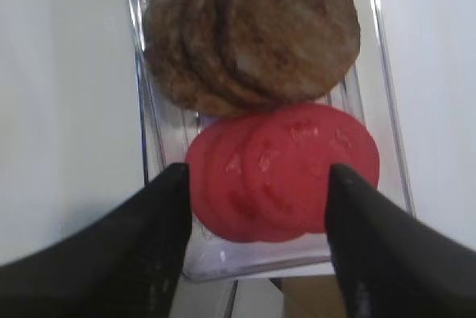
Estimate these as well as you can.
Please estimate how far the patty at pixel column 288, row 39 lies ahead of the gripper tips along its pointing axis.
10.9 centimetres
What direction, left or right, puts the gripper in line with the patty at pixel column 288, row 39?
right
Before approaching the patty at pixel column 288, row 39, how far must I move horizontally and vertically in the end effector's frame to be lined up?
right by 1.7 centimetres; up by 2.6 centimetres
